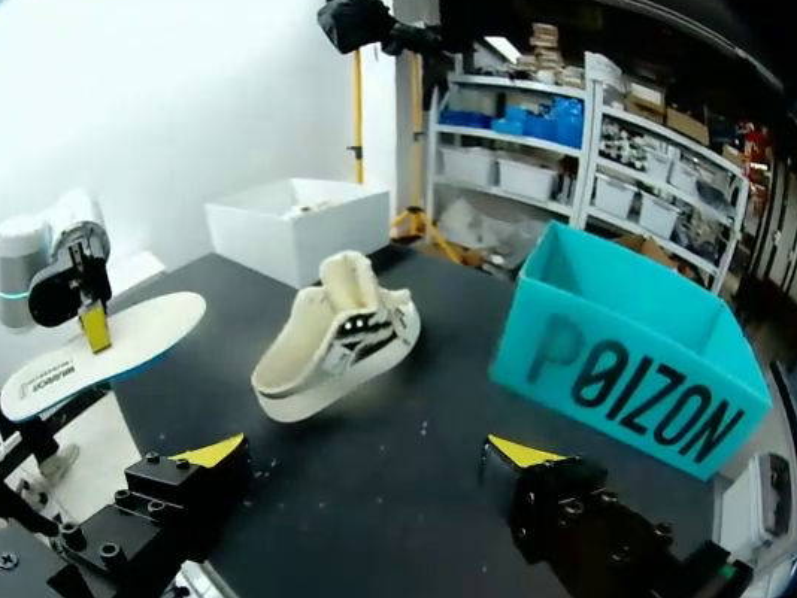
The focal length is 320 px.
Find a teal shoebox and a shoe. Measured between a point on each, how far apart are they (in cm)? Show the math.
Teal shoebox: at (614, 340), depth ≈ 25.5 cm
Shoe: at (352, 328), depth ≈ 35.6 cm
Offset across the image ≈ 27.2 cm
Depth offset = 35.6 - 25.5 = 10.1 cm
Straight-line distance = sqrt(offset across the image^2 + depth offset^2) = sqrt(27.2^2 + 10.1^2) = 29.0 cm
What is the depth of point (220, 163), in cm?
134.8
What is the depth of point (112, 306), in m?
0.59
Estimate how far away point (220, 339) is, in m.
0.48
